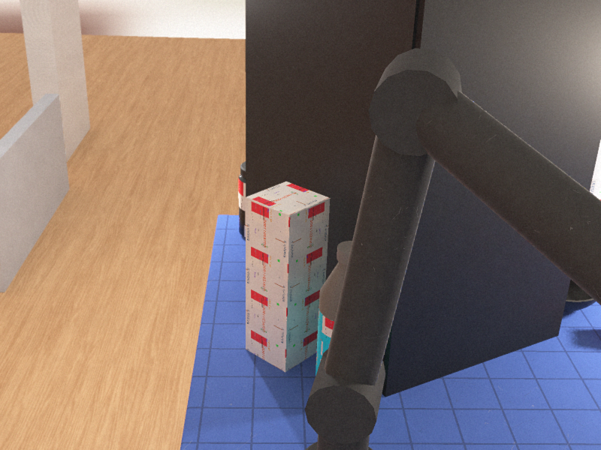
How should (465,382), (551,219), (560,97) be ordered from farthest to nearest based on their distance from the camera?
(465,382)
(560,97)
(551,219)

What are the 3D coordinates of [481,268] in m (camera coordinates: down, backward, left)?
(0.048, -0.836, -0.200)

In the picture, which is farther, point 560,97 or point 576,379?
point 576,379

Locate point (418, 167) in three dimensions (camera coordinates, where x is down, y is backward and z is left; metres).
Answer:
(-0.041, -0.540, -0.084)

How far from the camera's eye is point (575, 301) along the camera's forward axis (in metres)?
0.975

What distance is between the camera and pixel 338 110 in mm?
808

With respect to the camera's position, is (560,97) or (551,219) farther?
(560,97)

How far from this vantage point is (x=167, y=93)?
13.529ft

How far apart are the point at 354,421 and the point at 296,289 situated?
23.3 cm

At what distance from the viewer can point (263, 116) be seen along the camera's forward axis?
97.3cm

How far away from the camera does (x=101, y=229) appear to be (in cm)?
261.2

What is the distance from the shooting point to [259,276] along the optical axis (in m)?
0.854

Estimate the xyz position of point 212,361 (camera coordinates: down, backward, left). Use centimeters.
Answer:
(16.2, -89.4, 10.5)

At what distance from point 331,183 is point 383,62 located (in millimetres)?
175

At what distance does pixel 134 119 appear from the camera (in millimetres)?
3699

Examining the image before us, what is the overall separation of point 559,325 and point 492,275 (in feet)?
0.554

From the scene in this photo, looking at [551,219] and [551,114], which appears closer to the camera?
[551,219]

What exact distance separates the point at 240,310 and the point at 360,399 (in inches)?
15.58

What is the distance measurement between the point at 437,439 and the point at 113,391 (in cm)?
121.4

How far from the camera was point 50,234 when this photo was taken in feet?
8.413

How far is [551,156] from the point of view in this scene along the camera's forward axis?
2.687 ft

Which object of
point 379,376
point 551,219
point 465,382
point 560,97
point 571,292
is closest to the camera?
point 551,219

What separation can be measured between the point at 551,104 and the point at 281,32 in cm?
31.9
